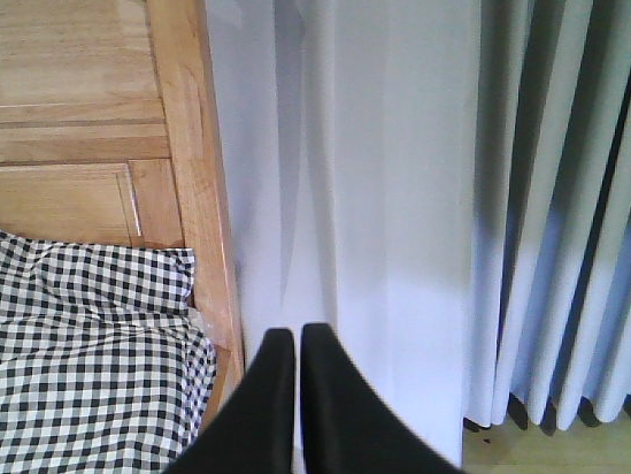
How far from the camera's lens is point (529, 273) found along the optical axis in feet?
3.635

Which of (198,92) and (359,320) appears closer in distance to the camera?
(198,92)

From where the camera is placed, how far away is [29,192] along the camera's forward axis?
2.774 ft

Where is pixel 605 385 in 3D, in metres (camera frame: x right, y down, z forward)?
(0.619, 0.319, 1.268)

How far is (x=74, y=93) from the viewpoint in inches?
30.60

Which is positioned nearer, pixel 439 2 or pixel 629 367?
pixel 439 2

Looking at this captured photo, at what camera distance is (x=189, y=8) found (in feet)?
2.363

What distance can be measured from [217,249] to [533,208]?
57.0cm

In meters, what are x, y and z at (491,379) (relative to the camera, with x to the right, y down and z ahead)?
(0.368, 0.297, 1.226)

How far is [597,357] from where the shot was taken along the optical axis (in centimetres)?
125.4

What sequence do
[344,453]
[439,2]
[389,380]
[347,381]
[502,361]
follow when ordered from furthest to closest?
[502,361] → [389,380] → [439,2] → [347,381] → [344,453]

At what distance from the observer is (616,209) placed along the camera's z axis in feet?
3.402

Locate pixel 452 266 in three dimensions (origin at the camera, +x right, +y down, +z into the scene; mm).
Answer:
(231, 50, 976)

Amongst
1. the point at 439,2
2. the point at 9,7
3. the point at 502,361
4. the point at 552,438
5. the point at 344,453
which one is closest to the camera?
the point at 344,453

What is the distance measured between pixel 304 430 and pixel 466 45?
0.824 m

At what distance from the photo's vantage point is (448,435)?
1101 millimetres

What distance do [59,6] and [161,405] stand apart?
0.523 m

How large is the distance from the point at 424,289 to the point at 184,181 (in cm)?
45.0

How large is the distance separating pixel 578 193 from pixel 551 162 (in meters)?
0.088

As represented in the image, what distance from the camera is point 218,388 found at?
2.878 feet

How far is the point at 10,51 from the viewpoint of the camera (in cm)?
75.1

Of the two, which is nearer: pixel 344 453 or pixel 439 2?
pixel 344 453

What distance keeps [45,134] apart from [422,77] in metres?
0.558
